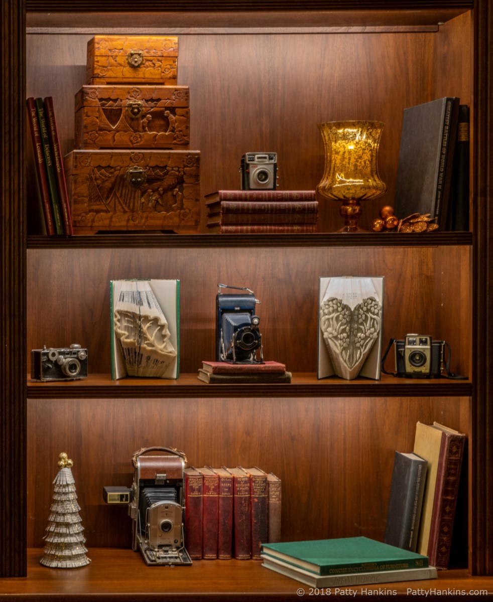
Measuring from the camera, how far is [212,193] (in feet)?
7.50

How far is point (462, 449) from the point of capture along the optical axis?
2.11 meters

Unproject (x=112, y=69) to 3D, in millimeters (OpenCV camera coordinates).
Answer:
(-375, -648, 2197)

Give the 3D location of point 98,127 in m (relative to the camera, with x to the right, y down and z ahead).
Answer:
(-0.41, -0.48, 2.17)

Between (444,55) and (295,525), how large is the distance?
4.88 feet

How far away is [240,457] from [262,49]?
1264mm

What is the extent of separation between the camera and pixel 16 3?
200cm

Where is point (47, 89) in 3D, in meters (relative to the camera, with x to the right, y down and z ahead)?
(-0.60, -0.64, 2.38)

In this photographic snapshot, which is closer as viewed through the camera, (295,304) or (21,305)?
(21,305)

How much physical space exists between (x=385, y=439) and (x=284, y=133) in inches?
39.4

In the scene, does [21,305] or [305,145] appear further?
[305,145]

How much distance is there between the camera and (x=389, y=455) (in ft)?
8.02

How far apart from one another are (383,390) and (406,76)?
101 centimetres

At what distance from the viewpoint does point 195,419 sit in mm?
2410

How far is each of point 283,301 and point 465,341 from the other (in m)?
0.58

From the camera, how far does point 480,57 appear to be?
6.73 feet

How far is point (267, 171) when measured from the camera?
7.24ft

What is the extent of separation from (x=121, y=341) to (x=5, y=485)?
0.48 m

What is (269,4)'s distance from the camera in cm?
208

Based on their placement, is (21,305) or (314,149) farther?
(314,149)

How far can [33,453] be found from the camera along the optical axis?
236 centimetres
